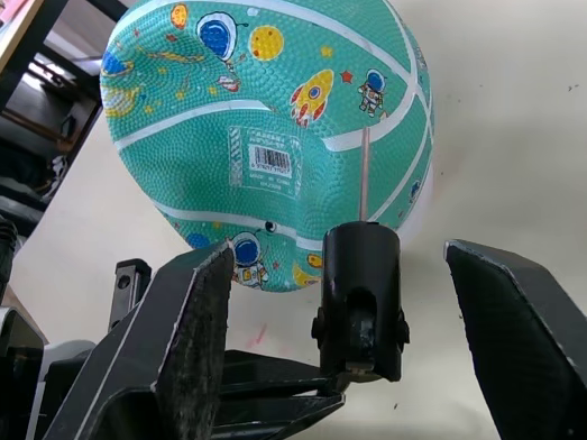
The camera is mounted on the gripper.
Checking pixel column 286, row 140 against pixel column 497, row 301, the farther from the camera turns out to be pixel column 286, row 140.
Pixel column 231, row 439 lies at a distance from pixel column 271, row 12 of about 15.4cm.
Going straight from pixel column 181, row 134 to pixel column 497, row 301 covers 17.6cm.
Between pixel column 400, row 211 and pixel column 271, row 12, the nearer to the camera turns out to be pixel column 271, row 12.
Between pixel column 231, row 439 and pixel column 181, row 134, the lens is nearest to pixel column 231, row 439.
